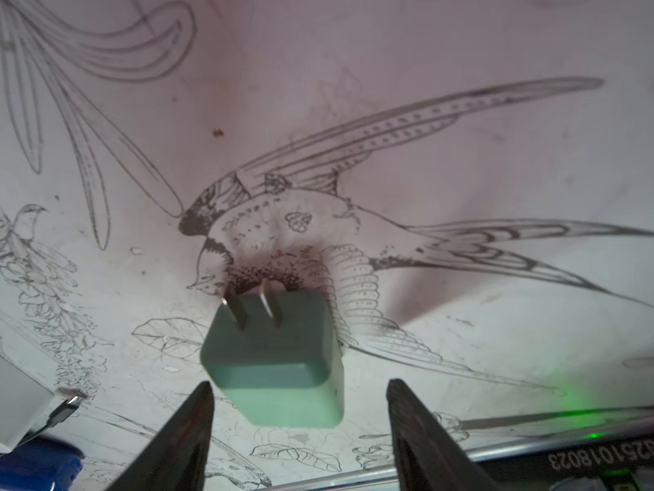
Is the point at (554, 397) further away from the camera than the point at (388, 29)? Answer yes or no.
yes
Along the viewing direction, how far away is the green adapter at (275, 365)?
Roughly 8.2 cm.
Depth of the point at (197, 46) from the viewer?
The point at (197, 46) sits about 5.9 cm away.
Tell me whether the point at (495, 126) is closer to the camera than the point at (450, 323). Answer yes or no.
yes
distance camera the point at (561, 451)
I'd say 15.3 cm.
